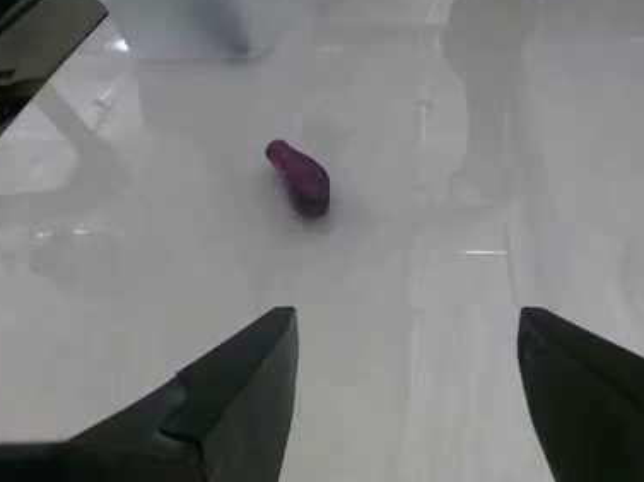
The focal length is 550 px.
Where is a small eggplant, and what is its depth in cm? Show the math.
Pixel: (306, 178)
Opposite edges: (285, 184), (321, 166)
Span in pixels = √((321 - 285)² + (184 - 166)²) = 40 px
True span ≈ 2.1 cm
Depth = focal length × true span / span in pixels = 550 × 2.1 / 40 = 28.9 cm
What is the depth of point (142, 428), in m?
0.059
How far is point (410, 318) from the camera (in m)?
0.244
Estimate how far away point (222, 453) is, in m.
0.064
